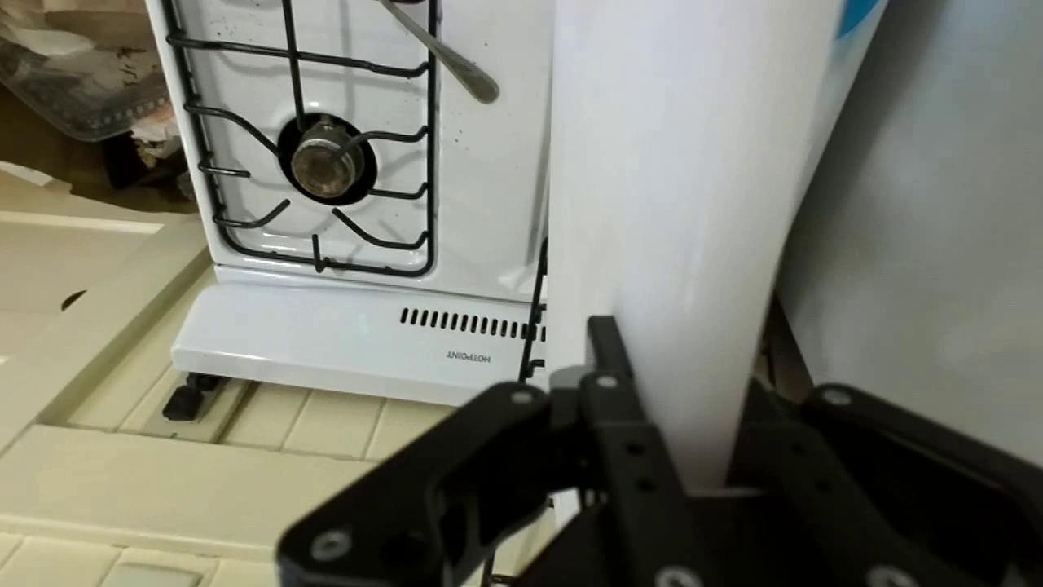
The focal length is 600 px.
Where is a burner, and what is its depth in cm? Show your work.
Pixel: (327, 164)
Endpoints: (297, 189), (356, 129)
Apparent span = sqrt((356 - 297)^2 + (189 - 129)^2) = 84 px
Real span: about 8.6 cm
Distance from the camera = focal length * real span / apparent span = 600 * 8.6 / 84 = 61.4 cm
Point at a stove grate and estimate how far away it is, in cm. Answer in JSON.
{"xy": [182, 43], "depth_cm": 52.1}
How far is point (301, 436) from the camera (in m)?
0.61
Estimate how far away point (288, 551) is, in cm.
8.0
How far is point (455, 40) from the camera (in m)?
0.51
